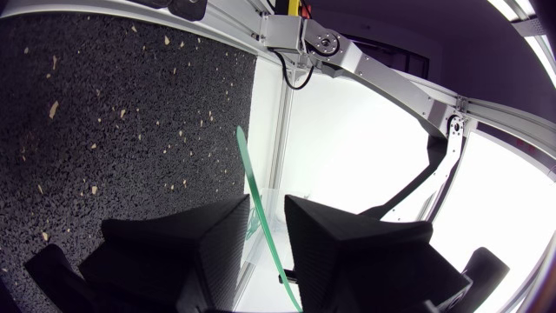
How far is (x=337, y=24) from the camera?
219.6cm

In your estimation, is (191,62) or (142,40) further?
(191,62)

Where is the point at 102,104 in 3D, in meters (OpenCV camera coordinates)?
(-0.108, -0.027, 0.091)

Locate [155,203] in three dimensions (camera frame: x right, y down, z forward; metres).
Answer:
(-0.109, 0.054, 0.161)

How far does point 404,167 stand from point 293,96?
55.0cm

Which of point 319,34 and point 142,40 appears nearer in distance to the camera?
point 142,40

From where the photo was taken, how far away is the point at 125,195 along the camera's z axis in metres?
0.122

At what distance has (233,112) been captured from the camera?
0.300 metres

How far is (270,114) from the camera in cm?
60.4

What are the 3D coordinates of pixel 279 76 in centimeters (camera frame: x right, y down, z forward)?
(3.0, -22.8, 61.0)

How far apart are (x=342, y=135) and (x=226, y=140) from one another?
548mm

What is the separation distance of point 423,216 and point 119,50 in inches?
42.45

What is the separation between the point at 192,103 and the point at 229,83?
3.44 inches

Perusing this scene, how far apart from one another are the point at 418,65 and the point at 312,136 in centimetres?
264.5

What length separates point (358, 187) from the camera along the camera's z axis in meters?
0.765

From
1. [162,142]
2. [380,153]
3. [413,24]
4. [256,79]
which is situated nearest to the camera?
[162,142]

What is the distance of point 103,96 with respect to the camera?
90 mm

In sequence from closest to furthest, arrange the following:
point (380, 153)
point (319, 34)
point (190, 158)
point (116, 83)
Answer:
point (116, 83), point (190, 158), point (319, 34), point (380, 153)

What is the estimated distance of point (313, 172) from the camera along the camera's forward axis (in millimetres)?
797

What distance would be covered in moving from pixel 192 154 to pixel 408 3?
105.92 inches

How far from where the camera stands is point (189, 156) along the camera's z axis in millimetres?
209

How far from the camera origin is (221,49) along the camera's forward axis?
0.726 ft

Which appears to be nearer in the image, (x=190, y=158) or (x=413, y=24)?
(x=190, y=158)
